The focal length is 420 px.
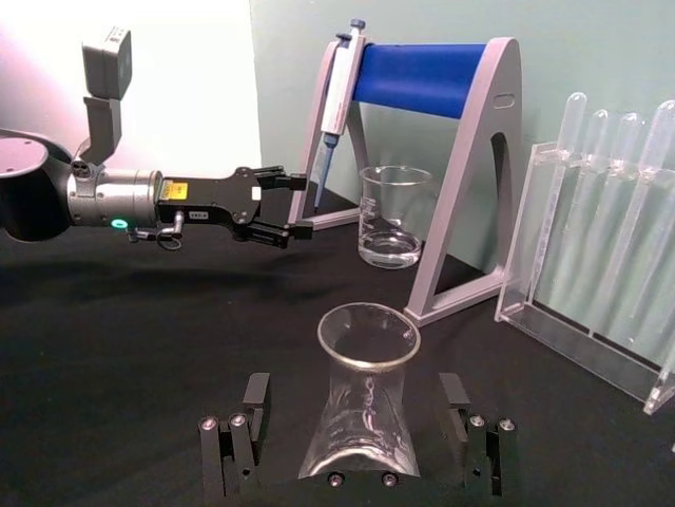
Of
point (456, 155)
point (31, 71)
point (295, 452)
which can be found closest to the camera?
point (295, 452)

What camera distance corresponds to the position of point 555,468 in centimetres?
28.4

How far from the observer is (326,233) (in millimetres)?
649

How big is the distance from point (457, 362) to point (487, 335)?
0.197 ft

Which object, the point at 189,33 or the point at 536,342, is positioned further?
the point at 189,33

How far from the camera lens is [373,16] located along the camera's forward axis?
61.6 cm

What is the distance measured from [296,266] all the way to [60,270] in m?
0.30

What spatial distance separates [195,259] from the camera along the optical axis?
0.56m

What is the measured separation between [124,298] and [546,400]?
0.44 metres

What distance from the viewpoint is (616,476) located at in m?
0.28

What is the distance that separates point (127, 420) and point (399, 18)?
1.903ft

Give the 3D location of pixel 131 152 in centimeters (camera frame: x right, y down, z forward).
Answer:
(-49.4, -24.5, 100.2)

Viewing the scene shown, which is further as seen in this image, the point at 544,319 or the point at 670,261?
the point at 544,319

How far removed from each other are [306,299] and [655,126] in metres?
0.35

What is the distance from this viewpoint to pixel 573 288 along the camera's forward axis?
435mm

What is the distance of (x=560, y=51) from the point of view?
1.306 ft

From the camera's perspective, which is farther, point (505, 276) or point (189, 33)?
point (189, 33)

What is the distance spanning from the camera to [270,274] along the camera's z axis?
20.79 inches

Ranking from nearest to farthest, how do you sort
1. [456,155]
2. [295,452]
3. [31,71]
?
[295,452] → [456,155] → [31,71]

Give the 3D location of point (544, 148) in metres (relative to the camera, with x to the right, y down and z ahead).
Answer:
(0.188, -0.094, 0.369)

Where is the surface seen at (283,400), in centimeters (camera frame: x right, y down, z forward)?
(-4.2, 12.0, 33.7)

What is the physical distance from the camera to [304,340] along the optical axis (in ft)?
1.34

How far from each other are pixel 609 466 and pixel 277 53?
913 mm
